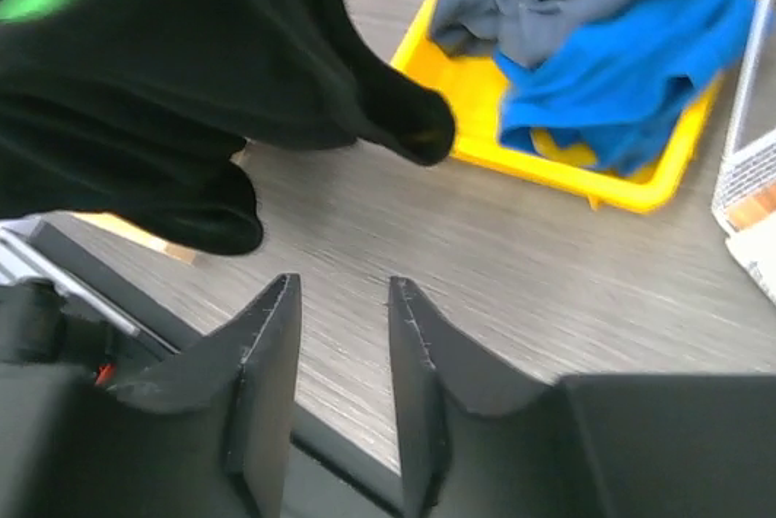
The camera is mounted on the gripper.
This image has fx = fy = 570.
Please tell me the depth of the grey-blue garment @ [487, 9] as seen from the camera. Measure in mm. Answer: Measured from the camera, the grey-blue garment is 473 millimeters away.
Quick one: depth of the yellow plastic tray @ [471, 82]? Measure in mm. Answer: The range from the camera to the yellow plastic tray is 529 millimeters.
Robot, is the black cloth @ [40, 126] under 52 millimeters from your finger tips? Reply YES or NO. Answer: NO
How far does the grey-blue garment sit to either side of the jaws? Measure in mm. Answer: The left-right offset of the grey-blue garment with respect to the end effector is 114 millimeters right.
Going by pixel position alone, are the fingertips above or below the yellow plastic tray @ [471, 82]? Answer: The fingertips appear below the yellow plastic tray @ [471, 82] in the image.
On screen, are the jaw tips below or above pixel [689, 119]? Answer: In the image, the jaw tips are below pixel [689, 119].
